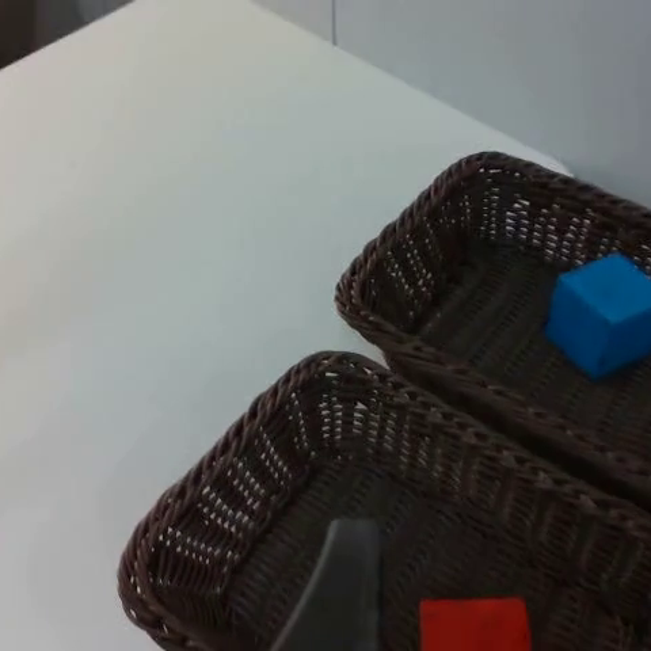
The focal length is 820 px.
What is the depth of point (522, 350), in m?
0.544
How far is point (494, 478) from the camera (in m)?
0.453
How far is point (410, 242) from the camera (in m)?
0.549
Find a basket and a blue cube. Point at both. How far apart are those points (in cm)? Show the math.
Basket: at (449, 290), depth ≈ 57.9 cm
Blue cube: at (609, 311), depth ≈ 49.2 cm
Gap in the image plane ≈ 8.4 cm
Depth gap = 57.9 - 49.2 = 8.7 cm
Straight-line distance = sqrt(gap in the image plane^2 + depth gap^2) = sqrt(8.4^2 + 8.7^2) = 12.1 cm
